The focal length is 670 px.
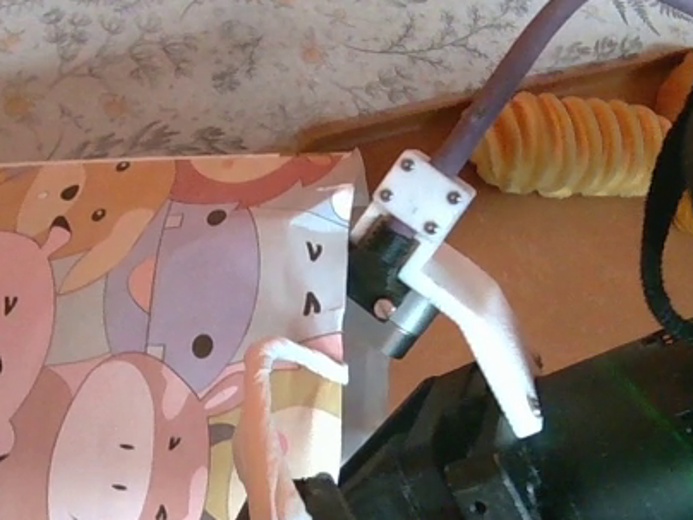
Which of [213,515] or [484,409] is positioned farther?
[484,409]

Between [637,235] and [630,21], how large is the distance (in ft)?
0.61

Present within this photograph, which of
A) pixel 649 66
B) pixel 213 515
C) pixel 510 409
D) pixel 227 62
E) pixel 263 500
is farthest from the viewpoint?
pixel 649 66

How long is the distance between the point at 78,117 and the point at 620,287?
0.36 metres

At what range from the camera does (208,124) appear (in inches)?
16.42

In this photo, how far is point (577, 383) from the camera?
7.13 inches

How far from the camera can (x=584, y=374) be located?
0.602 feet

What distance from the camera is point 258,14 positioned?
1.489 feet

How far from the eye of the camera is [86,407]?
0.16 m

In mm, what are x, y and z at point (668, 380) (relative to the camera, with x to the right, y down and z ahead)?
(78, 29, 169)

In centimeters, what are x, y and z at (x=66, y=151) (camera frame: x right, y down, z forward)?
(-16.6, -6.4, 38.5)

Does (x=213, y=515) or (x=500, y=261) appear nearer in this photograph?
(x=213, y=515)

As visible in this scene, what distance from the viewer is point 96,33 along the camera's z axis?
415mm

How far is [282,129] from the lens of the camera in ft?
1.41

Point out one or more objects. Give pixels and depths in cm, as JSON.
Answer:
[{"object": "brown tray", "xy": [554, 272], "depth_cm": 44.7}]

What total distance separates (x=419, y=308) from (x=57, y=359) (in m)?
0.10

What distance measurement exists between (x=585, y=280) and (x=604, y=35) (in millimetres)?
207

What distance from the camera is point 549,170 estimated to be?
17.04 inches
